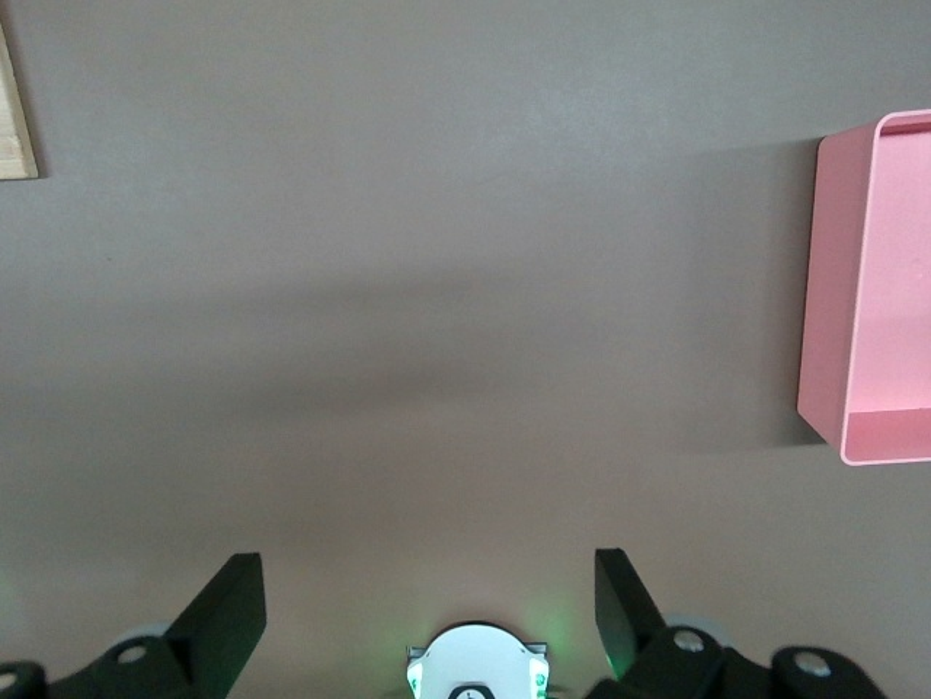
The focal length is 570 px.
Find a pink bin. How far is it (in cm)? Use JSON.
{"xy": [864, 386], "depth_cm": 61.6}
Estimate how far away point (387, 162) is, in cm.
58.2
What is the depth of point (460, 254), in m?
0.605
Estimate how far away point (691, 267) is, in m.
0.597
